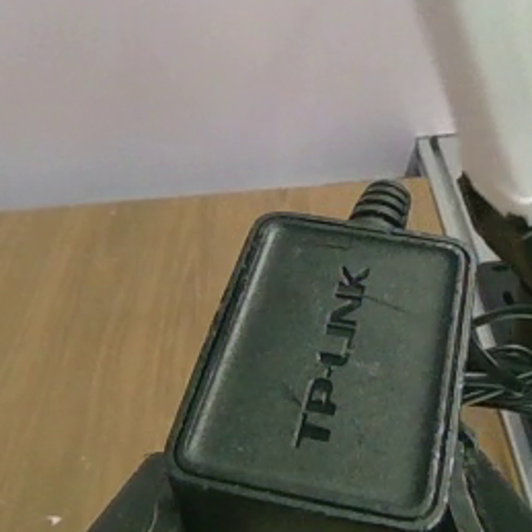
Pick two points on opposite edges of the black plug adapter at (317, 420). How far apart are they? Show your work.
Real span ~ 2.6 cm
Endpoints: (189, 390), (455, 453)
Span in the image = sqrt((455 - 189)**2 + (453 - 390)**2) = 273 px
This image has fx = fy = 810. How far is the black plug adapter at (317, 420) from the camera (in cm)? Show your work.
Depth = focal length * real span / span in the image = 810 * 2.6 / 273 = 7.7 cm
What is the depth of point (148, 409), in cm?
50.3
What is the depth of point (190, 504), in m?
0.08
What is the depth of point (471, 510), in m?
0.08
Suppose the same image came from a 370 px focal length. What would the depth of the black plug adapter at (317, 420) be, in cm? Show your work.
Depth = focal length * real span / span in the image = 370 * 2.6 / 273 = 3.5 cm
